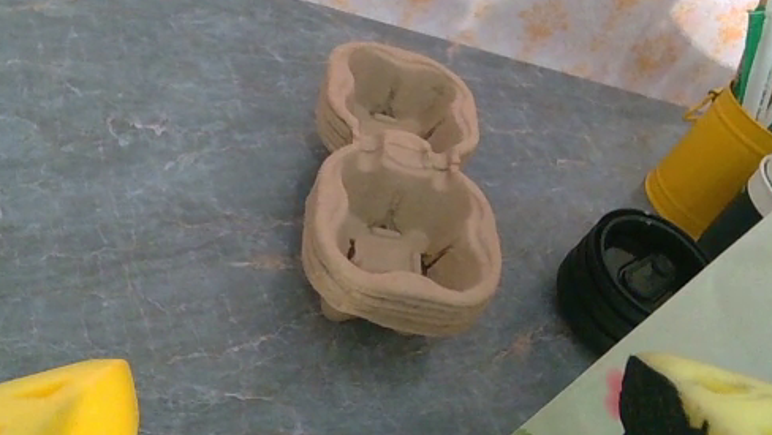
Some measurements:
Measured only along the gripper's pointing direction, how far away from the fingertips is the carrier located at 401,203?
approx. 25.9 cm
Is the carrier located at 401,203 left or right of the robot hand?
right
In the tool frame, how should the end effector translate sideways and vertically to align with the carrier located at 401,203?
right by 1.5 cm, down by 11.7 cm
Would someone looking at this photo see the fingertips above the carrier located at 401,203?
no
